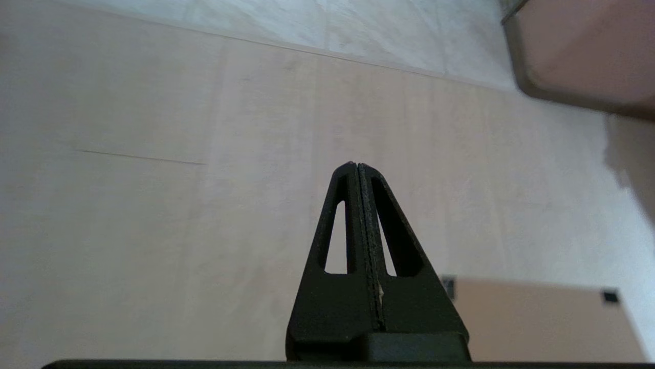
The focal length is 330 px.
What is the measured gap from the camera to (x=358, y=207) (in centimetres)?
10.7

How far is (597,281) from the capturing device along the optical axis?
655 mm

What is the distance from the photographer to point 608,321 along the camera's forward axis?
48.6 centimetres

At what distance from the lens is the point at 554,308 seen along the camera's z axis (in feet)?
1.567

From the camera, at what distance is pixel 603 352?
460 millimetres

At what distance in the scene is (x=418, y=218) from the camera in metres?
0.644

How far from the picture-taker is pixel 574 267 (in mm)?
665
